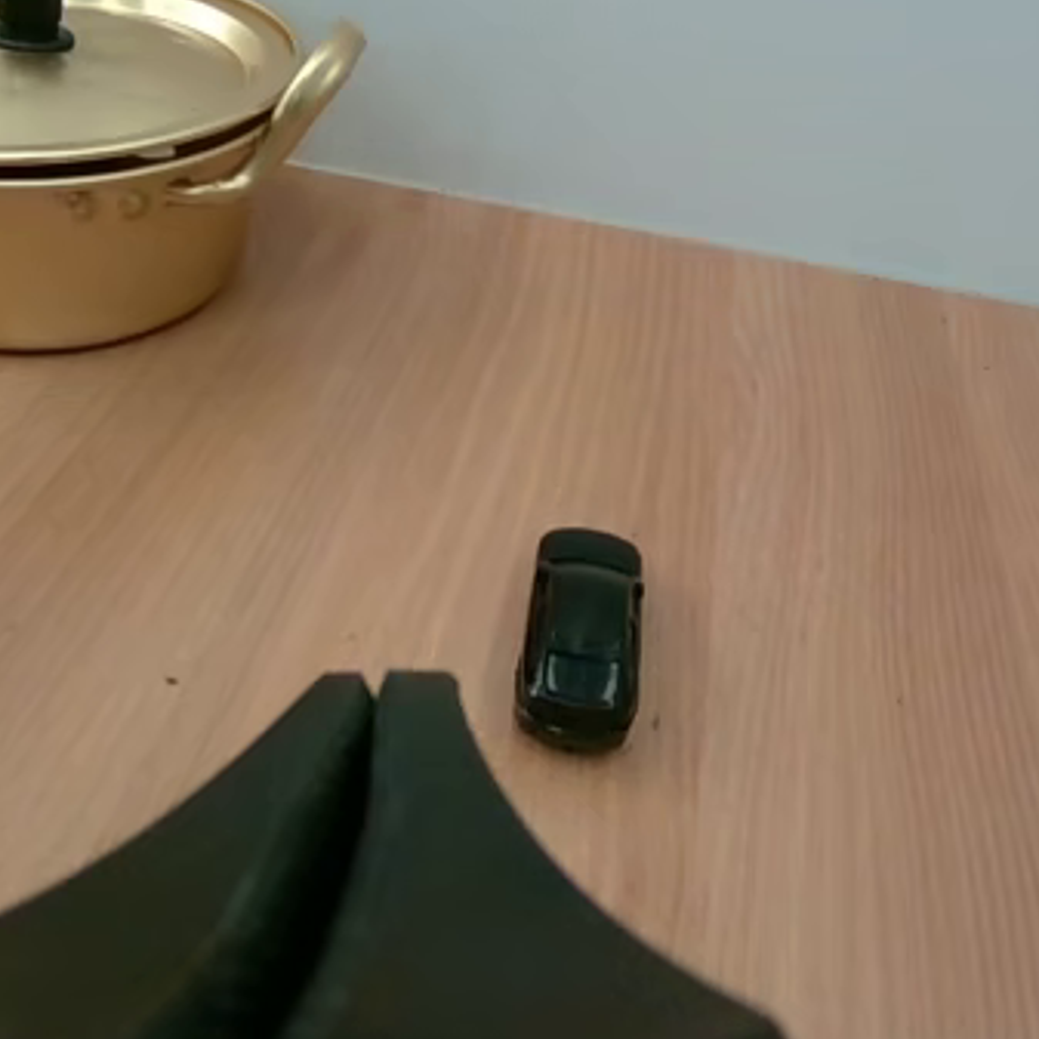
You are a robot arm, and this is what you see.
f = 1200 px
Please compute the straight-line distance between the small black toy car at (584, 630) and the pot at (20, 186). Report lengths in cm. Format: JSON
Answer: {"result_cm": 18.9}
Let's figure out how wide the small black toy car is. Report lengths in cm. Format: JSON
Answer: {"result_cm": 2.6}
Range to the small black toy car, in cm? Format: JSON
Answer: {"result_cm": 27.6}
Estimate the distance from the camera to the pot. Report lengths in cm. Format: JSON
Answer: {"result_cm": 31.7}
